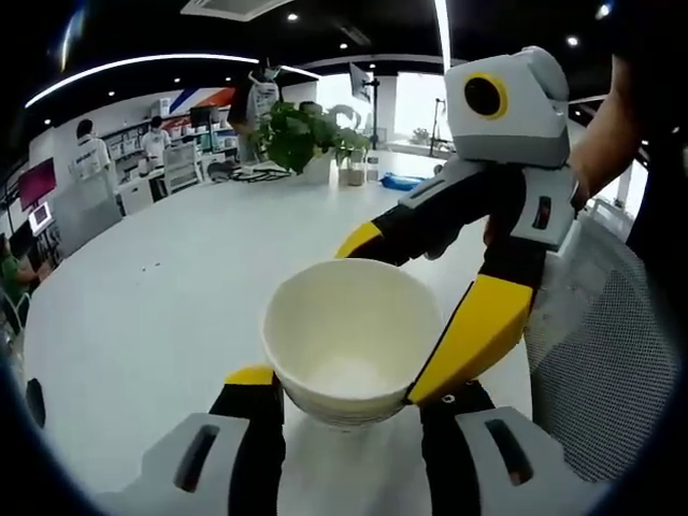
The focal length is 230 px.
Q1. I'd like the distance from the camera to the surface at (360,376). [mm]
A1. 94 millimetres or so.

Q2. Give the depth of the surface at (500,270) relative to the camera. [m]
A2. Around 0.065 metres.

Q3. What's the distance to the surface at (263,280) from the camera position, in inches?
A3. Its depth is about 12.2 inches.

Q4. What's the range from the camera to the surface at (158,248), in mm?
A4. It's roughly 378 millimetres from the lens.

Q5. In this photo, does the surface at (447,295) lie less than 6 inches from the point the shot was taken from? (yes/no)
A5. no

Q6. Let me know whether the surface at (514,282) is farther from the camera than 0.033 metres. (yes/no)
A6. yes

